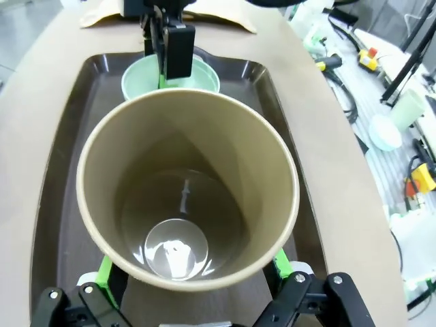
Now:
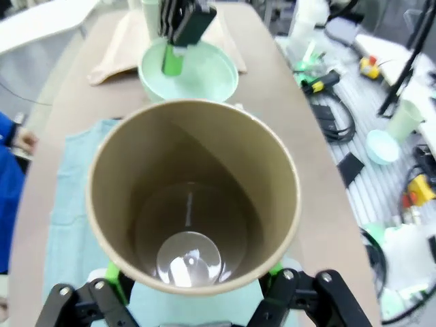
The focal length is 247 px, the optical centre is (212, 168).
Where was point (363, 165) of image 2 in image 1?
[367, 148]
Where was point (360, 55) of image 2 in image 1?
[357, 48]
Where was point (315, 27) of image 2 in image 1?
[324, 9]
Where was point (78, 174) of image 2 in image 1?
[53, 115]
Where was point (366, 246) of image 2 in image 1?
hidden
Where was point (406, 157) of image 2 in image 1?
[405, 147]
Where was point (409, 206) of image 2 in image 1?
[414, 194]
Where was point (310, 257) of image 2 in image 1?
[339, 230]
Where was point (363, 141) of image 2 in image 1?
[365, 125]
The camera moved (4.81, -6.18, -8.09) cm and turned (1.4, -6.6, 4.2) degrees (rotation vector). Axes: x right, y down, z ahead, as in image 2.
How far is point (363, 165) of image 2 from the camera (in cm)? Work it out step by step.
Same point in image 1: (367, 148)
Lens distortion: too large to triangulate
Depth ≈ 58.6 cm
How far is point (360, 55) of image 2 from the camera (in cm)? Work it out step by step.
Same point in image 1: (357, 48)
Lens distortion: too large to triangulate
Depth ≈ 92.1 cm
